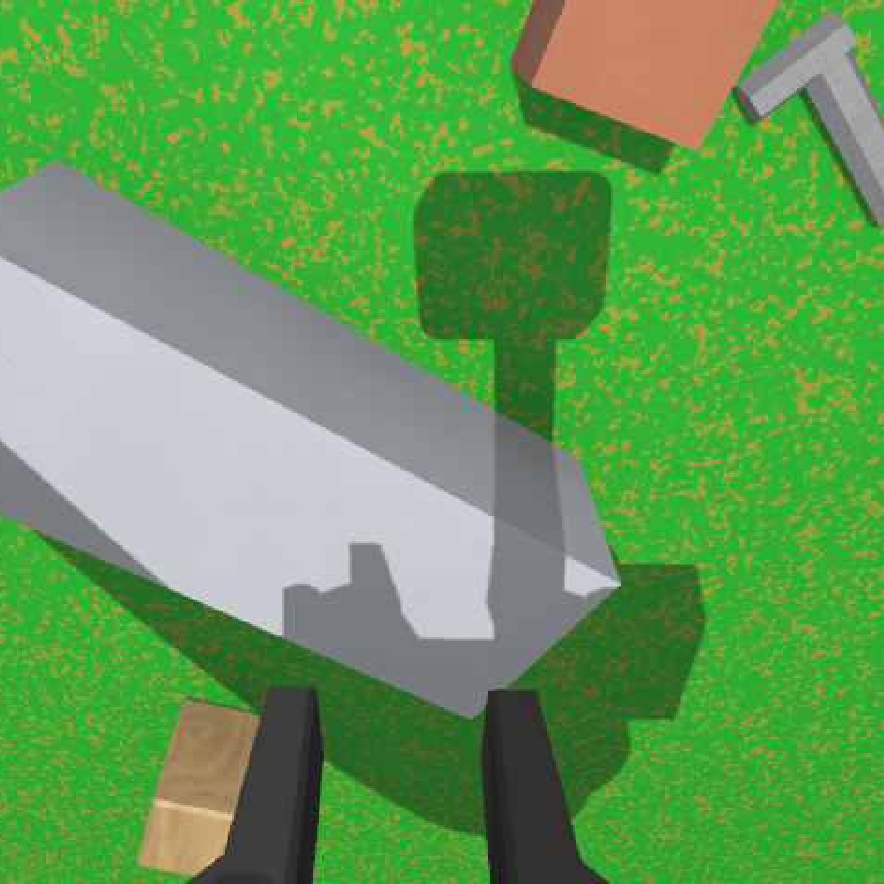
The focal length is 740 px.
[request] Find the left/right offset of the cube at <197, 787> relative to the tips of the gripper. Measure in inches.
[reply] Left 2.5 inches
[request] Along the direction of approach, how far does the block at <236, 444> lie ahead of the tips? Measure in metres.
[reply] 0.056 metres
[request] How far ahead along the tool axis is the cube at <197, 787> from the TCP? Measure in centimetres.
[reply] 6.1 centimetres
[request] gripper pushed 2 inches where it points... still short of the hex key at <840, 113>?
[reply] Yes
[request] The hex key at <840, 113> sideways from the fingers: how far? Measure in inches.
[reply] Right 3.4 inches
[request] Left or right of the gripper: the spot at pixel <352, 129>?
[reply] Left
